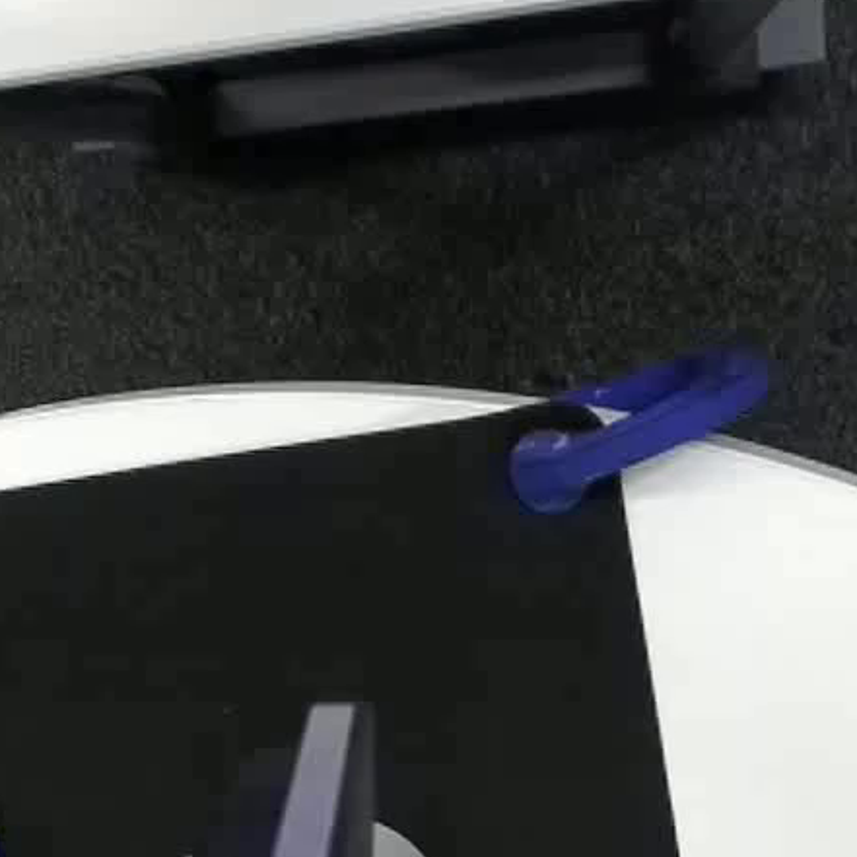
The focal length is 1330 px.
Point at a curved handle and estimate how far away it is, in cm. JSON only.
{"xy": [683, 395], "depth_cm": 44.3}
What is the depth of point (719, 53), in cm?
101.5
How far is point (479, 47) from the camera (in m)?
1.035
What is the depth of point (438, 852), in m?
0.512
